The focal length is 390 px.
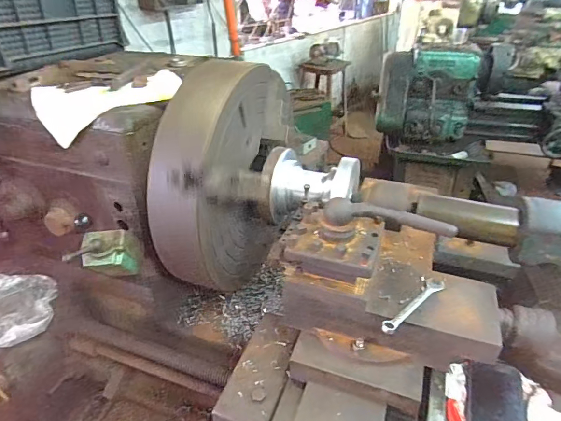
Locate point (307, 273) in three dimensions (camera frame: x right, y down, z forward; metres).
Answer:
(0.044, 0.104, 0.639)

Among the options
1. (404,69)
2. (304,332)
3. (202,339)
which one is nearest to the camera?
(304,332)

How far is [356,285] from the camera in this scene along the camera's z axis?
624mm

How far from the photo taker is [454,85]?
7.102 feet

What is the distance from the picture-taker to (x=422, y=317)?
1.990 ft

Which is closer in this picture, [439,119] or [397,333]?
[397,333]

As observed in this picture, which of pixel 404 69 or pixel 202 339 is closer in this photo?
pixel 202 339

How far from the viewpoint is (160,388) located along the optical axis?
1.10 metres

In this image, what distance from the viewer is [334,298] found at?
623mm

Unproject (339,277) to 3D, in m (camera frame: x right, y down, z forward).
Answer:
(0.095, 0.108, 0.623)

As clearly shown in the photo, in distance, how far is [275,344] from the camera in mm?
732

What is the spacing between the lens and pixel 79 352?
971 millimetres

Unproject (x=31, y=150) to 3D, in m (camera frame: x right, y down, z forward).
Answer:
(-0.537, -0.130, 0.838)

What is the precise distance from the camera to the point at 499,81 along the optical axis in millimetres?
2248

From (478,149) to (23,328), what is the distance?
2427 millimetres

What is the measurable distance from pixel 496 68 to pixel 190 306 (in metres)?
2.13

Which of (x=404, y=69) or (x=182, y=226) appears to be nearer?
(x=182, y=226)

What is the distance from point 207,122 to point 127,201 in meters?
0.28

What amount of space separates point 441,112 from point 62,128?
2.06m

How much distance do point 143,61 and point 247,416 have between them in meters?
0.91

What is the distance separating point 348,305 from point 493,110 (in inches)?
93.21

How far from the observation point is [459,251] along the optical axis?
3.030 feet

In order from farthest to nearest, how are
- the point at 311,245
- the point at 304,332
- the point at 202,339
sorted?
the point at 202,339
the point at 304,332
the point at 311,245
